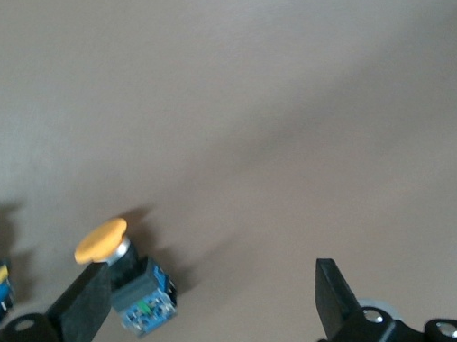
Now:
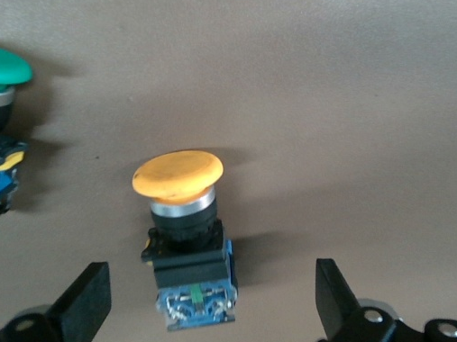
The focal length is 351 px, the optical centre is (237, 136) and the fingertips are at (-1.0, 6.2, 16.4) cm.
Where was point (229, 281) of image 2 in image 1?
[160, 290]
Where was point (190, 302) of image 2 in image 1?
[143, 314]
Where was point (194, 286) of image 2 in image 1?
[139, 302]
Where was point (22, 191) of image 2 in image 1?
[17, 290]
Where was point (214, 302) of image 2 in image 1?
[158, 308]
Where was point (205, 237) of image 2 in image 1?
[133, 270]
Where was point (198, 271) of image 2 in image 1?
[136, 292]
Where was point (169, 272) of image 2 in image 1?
[118, 300]
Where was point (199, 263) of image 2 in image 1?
[135, 287]
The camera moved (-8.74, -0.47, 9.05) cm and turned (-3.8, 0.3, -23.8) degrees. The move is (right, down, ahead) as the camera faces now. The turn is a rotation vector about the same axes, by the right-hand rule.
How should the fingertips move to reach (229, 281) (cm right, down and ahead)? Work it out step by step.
In image 1: (160, 290)
Lens distortion: small
With the camera's turn undone = (160, 290) rotated by (3.8, -0.3, 23.8) degrees = (110, 221)
Disparity in x = 110 - 229 = -119 px
Pixels from centre = 110 - 237 = -127 px
Depth = (focal length * move right - pixels from centre * move ahead) / disparity = (351 * (-8.74) - (-127) * 9.05) / (-119) = (-3067.74 - (-1149.35)) / (-119) = -1918.39 / (-119) = 16.1 cm
Right of the camera = (x - centre x) * depth / focal length = (229 - 237) * 16.1 / 351 = -0.4 cm
Down from the camera = (y - centre y) * depth / focal length = (281 - 136) * 16.1 / 351 = 6.7 cm
Offset = (right, down, depth) - fingertips = (-0.4, 6.7, 16.1) - (-1.0, 6.2, 16.4) = (0.6, 0.5, -0.3) cm
Would the fingertips close on that exact spot? yes
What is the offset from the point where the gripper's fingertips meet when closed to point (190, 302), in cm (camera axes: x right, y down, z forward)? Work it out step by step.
In image 1: (143, 314)
Lens distortion: small
With the camera's turn undone = (143, 314) rotated by (3.8, -0.3, 23.8) degrees = (86, 235)
Disparity in x = 86 - 190 = -104 px
Pixels from centre = 86 - 237 = -151 px
Depth = (focal length * move right - pixels from centre * move ahead) / disparity = (351 * (-8.74) - (-151) * 9.05) / (-104) = (-3067.74 - (-1366.55)) / (-104) = -1701.19 / (-104) = 16.4 cm
Right of the camera = (x - centre x) * depth / focal length = (190 - 237) * 16.4 / 351 = -2.2 cm
Down from the camera = (y - centre y) * depth / focal length = (302 - 136) * 16.4 / 351 = 7.8 cm
Offset = (right, down, depth) - fingertips = (-2.2, 7.8, 16.4) - (-1.0, 6.2, 16.4) = (-1.2, 1.6, 0.0) cm
Would the fingertips close on that exact spot? maybe
